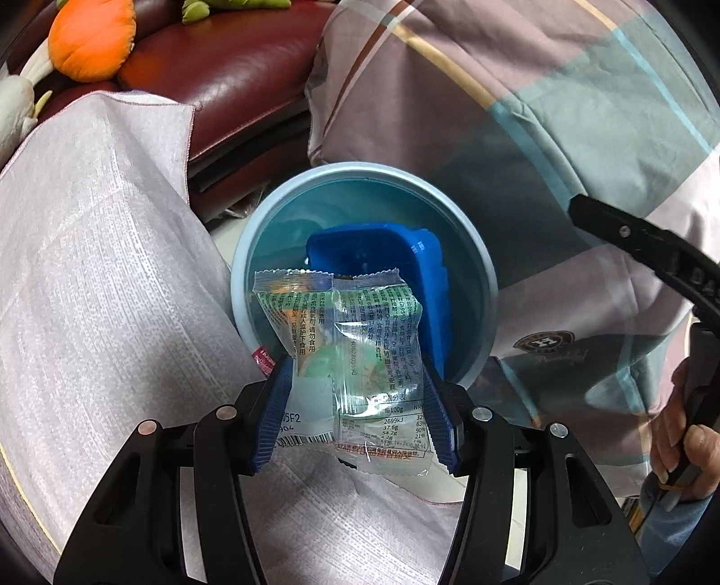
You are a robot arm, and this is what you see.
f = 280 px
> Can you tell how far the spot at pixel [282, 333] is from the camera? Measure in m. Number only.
0.112
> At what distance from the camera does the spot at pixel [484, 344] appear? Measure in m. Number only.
0.221
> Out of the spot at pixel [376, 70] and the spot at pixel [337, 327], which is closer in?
spot at pixel [337, 327]
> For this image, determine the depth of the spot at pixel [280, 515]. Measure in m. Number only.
0.102
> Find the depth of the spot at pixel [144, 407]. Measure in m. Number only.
0.102
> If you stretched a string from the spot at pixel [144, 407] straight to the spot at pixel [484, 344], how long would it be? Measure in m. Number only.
0.253
